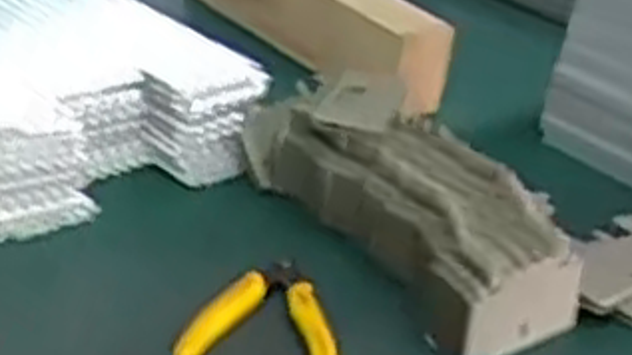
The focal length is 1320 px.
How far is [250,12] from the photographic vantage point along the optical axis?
1025mm

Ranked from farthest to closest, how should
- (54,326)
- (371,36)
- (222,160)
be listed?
(371,36) > (222,160) > (54,326)

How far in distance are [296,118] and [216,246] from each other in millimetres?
92

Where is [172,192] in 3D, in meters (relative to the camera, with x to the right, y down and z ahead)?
(-0.087, 0.009, 0.795)

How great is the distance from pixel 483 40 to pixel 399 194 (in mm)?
327

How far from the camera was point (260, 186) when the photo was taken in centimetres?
80.8

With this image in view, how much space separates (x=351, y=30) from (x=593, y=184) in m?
0.201

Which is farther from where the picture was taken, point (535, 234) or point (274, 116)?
point (274, 116)

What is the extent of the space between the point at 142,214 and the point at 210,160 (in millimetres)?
64

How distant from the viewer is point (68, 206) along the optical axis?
29.10 inches

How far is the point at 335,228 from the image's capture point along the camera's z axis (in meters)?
0.761

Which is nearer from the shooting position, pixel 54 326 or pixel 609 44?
pixel 54 326

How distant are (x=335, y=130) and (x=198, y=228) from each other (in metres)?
0.097

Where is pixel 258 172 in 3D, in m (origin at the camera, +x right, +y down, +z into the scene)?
(-0.035, -0.003, 0.806)

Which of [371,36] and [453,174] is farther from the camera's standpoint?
[371,36]

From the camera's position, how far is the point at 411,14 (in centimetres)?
92.5

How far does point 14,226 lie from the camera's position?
0.725 meters

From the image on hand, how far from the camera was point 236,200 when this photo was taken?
797 millimetres

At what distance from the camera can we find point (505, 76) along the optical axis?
3.285 ft

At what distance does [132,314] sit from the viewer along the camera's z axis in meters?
0.686

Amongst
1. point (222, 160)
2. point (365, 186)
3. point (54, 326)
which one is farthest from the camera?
point (222, 160)

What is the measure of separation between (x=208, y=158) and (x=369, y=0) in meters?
0.208

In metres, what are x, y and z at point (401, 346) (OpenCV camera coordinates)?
(0.044, 0.086, 0.678)
